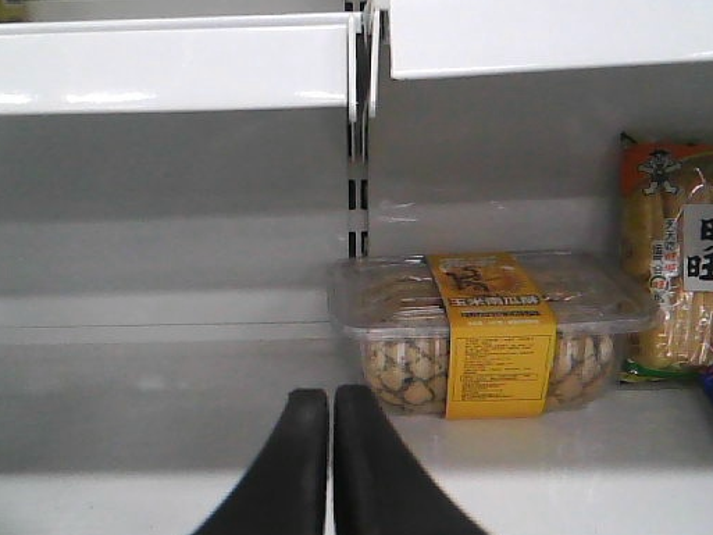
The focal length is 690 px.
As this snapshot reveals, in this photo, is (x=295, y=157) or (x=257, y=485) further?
(x=295, y=157)

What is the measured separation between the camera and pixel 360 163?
0.60m

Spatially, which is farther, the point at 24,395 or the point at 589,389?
the point at 24,395

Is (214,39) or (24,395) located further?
(24,395)

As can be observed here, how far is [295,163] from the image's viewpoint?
60.4 centimetres

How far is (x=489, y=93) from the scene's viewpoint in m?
0.58

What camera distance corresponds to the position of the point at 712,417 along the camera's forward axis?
1.750ft

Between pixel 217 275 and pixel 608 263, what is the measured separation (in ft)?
1.14

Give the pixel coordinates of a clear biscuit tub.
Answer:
(487, 332)

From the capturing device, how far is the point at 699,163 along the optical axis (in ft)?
1.85

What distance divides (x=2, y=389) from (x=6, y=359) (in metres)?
0.06

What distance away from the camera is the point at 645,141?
0.59m

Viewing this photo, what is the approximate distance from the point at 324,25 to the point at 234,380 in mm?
403

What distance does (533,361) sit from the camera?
19.68 inches

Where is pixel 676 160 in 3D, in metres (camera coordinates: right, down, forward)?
(0.256, -0.086, 0.566)

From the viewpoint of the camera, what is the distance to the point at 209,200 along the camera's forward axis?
61.7 cm

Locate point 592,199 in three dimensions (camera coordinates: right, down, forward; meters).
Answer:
(0.207, -0.060, 0.615)

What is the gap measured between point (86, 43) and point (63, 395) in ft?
1.33
